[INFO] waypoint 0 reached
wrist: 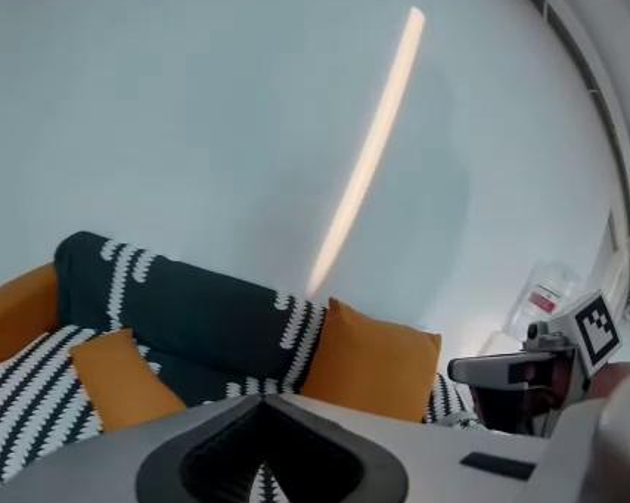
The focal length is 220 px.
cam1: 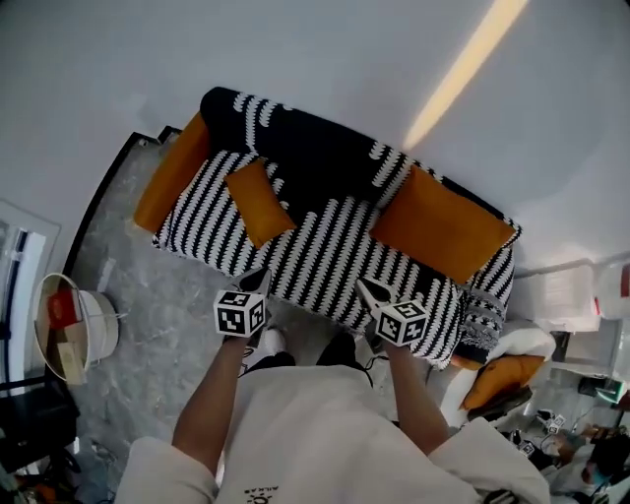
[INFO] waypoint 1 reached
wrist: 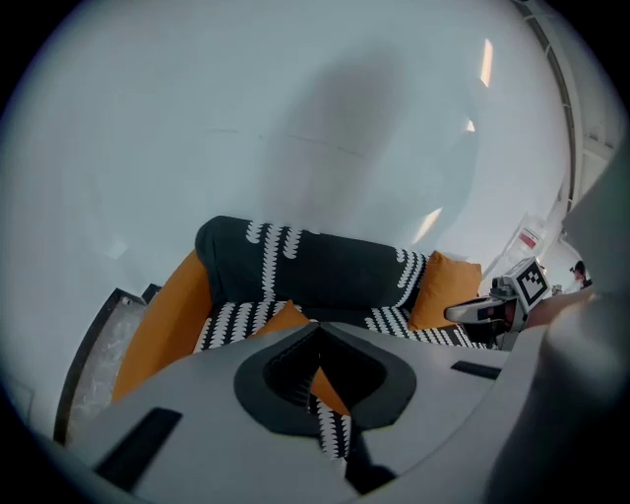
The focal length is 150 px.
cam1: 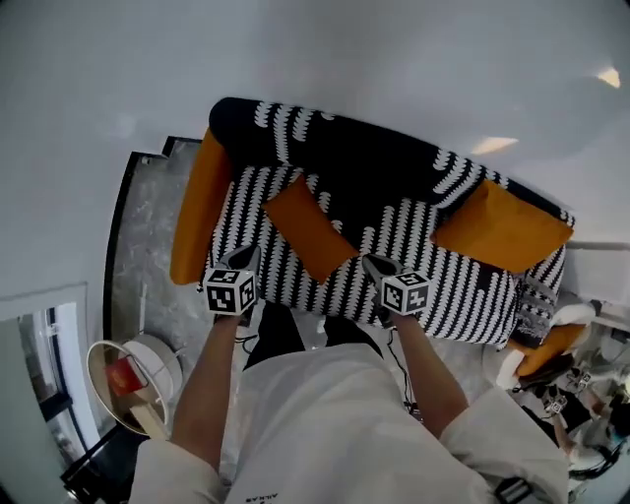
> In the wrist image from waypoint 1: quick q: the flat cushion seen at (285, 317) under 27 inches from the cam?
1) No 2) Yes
2) Yes
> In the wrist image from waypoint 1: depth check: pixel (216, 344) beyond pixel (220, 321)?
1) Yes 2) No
2) No
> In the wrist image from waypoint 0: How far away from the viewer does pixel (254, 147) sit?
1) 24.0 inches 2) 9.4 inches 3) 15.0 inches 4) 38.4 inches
1) 24.0 inches
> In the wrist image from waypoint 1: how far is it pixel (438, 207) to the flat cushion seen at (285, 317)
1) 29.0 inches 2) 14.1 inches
1) 29.0 inches
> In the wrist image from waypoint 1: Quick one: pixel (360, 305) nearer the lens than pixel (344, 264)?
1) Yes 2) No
2) No
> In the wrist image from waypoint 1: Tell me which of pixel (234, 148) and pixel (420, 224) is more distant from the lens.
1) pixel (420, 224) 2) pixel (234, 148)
1) pixel (420, 224)
